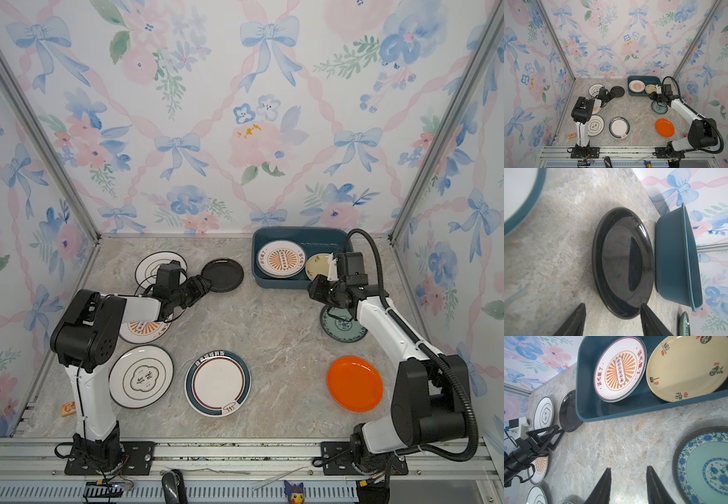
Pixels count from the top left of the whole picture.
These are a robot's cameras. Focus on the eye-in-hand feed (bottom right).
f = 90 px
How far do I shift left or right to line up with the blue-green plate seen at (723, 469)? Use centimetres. I need to move sideways to line up with the blue-green plate seen at (723, 469), and the move is 16.5 centimetres right.
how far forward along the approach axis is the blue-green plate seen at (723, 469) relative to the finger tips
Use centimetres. The gripper's remaining advance to be level with the blue-green plate seen at (723, 469) is 4.9 centimetres.
